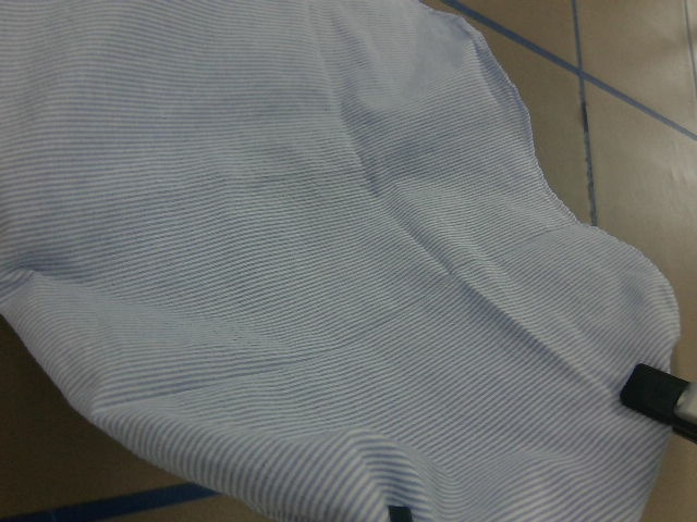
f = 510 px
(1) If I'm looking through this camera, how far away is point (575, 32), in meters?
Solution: approximately 0.595 m
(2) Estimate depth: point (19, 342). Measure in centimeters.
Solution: approximately 22.1 cm
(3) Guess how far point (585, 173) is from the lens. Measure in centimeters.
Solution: approximately 54.9 cm
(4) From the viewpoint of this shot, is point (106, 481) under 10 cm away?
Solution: no
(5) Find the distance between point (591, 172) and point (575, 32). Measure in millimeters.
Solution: approximately 176 mm
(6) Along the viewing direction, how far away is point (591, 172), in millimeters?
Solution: approximately 559 mm
